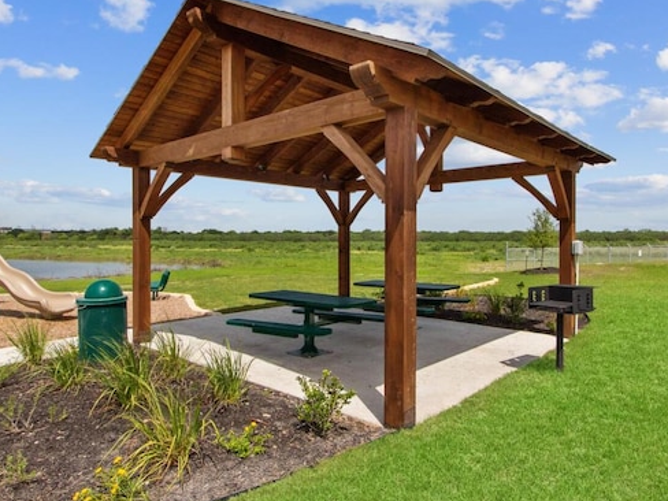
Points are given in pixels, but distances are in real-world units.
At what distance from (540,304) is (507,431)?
2.34 meters

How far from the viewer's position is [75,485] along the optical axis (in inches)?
137

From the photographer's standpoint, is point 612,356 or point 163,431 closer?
point 163,431

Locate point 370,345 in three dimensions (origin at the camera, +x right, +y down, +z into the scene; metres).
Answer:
(0.52, 1.35, 7.32)

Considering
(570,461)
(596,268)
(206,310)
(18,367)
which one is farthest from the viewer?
(596,268)

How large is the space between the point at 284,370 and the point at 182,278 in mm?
15469

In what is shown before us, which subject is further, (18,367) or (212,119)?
(212,119)

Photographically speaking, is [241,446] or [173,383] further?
[173,383]

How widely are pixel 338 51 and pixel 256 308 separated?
24.9 ft

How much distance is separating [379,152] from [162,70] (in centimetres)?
474

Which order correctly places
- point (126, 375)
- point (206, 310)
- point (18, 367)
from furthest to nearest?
point (206, 310), point (18, 367), point (126, 375)

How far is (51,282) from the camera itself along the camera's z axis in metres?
17.8

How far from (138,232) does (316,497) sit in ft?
18.9

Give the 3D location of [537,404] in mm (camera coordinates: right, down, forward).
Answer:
(1945, 1464, 4885)

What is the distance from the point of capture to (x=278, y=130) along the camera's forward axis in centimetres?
534

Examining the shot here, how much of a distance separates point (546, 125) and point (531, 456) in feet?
12.4

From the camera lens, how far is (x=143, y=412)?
4.55 m

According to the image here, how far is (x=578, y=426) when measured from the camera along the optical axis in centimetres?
435

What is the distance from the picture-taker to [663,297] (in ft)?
38.0

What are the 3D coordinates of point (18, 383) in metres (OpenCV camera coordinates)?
(-3.20, 1.34, 5.26)

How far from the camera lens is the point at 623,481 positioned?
11.3 ft

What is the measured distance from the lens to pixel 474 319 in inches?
371

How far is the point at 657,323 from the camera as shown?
8.61 meters
